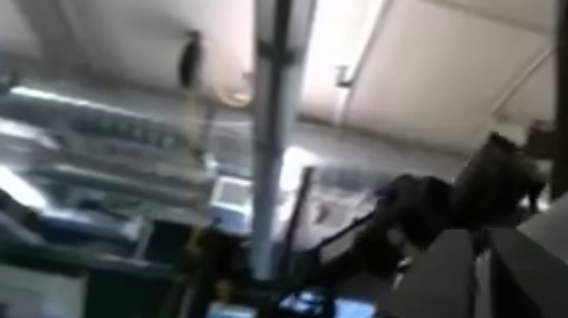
Estimate depth: the spot at [134, 89]. No need to be exact.
Answer:
Roughly 12ft.
For this image, determine the depth of the spot at [10, 63]. No need to be exact.
Answer:
Roughly 13ft.
What's the distance between the spot at [466, 79] and the spot at [10, 63]? No need to be exact.
Answer:
Roughly 8ft.
